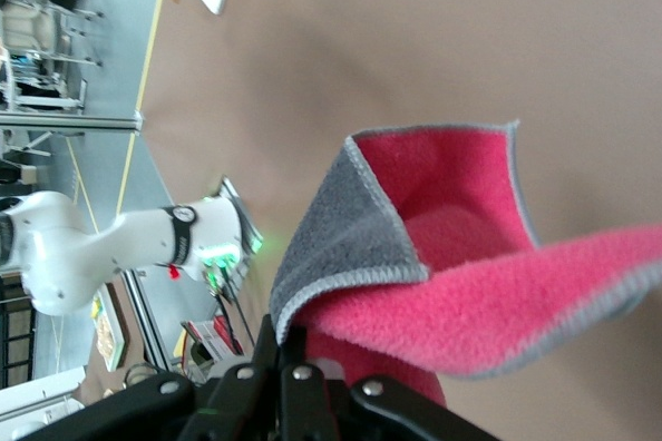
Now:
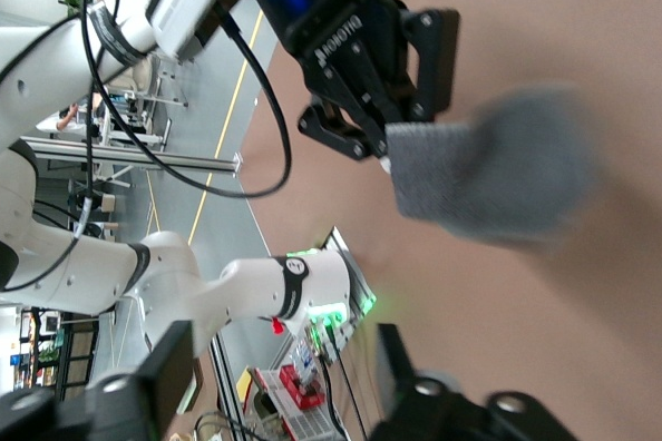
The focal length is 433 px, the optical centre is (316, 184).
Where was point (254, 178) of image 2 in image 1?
[156, 135]
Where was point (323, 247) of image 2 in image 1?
[217, 196]
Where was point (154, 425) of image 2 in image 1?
on the gripper
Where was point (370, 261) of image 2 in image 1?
[256, 204]
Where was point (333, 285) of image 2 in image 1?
[222, 229]
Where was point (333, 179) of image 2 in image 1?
[221, 130]
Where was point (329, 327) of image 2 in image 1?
[223, 268]
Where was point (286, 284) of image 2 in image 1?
[175, 231]
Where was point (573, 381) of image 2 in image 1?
hidden
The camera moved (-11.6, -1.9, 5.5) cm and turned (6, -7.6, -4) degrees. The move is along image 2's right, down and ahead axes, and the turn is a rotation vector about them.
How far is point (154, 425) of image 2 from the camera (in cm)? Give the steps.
Match in image 1: it moves with the camera, so can't triangulate
Depth by eye ≈ 11.5 cm
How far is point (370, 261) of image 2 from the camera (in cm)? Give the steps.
Match in image 1: (256, 204)
Lens distortion: small
Without the rotation = (256, 204) rotated by (-6, 7.6, 4) degrees = (311, 247)
Disparity in x = 311 - 370 = -59 px
Pixels from centre = 311 - 316 = -5 px
Depth = (focal length × move right - pixels from centre × move ahead) / disparity = (433 × (-11.6) - (-5) × 5.5) / (-59) = (-5022.8 - (-27.5)) / (-59) = -4995.3 / (-59) = 84.7 cm
